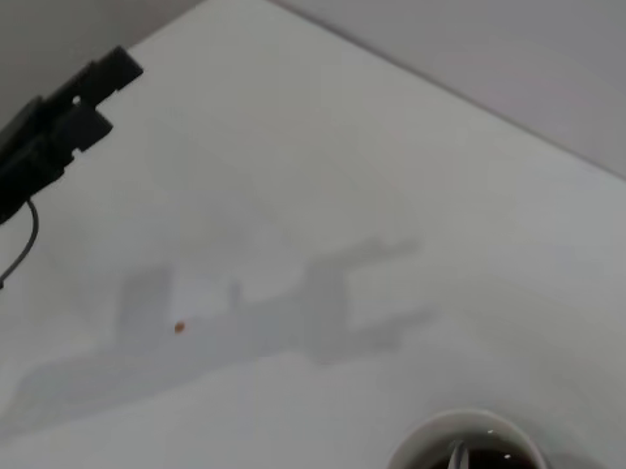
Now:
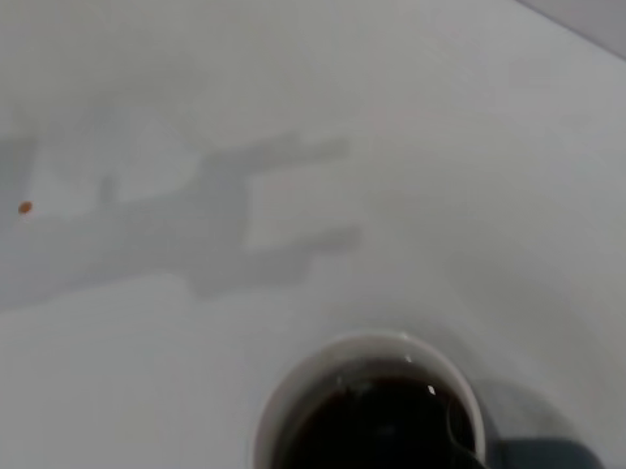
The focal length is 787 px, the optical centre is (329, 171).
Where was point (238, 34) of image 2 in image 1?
[337, 175]
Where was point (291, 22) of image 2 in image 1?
[380, 164]
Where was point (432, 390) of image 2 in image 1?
[508, 456]
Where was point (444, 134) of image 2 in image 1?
[511, 254]
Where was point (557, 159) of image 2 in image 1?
[605, 273]
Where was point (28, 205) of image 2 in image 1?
[181, 324]
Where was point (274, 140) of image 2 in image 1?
[372, 261]
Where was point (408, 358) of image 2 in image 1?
[492, 432]
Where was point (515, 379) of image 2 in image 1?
[580, 453]
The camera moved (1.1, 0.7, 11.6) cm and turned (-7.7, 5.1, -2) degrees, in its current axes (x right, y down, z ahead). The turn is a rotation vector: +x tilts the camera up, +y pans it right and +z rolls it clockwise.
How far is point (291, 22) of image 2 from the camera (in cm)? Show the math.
Match in image 1: (380, 164)
Lens distortion: small
Corrected for the turn = (380, 164) rotated by (7.7, -5.1, 2) degrees = (312, 58)
Parallax in y = 58 − 22 = 36 px
Pixels from centre = 58 − 171 = -113 px
Depth = (focal length × move down − pixels from centre × move ahead) ÷ parallax = (787 × 0.7 − (-113) × 11.6) ÷ 36 = (550.9 − (-1310.8)) ÷ 36 = 1861.7 ÷ 36 = 51.7 cm
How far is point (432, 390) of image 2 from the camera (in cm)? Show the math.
Match in image 1: (508, 456)
Lens distortion: small
Corrected for the turn = (508, 456) rotated by (7.7, -5.1, 2) degrees = (422, 342)
Parallax in y = 342 − 390 = -48 px
Pixels from centre = 342 − 171 = 171 px
Depth = (focal length × move down − pixels from centre × move ahead) ÷ parallax = (787 × 0.7 − 171 × 11.6) ÷ (-48) = (550.9 − 1983.6) ÷ (-48) = -1432.7 ÷ (-48) = 29.8 cm
